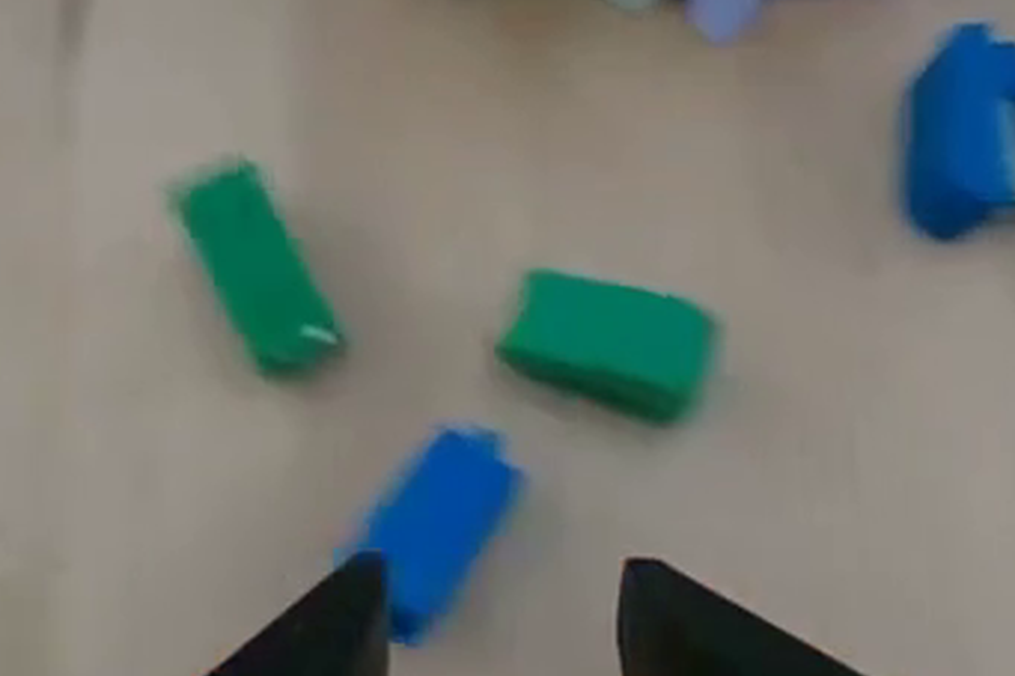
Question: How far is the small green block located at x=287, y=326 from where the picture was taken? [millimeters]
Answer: 178 mm

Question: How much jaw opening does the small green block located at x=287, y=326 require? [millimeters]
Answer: 16 mm

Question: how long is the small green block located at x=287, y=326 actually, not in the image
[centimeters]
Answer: 3.9 cm

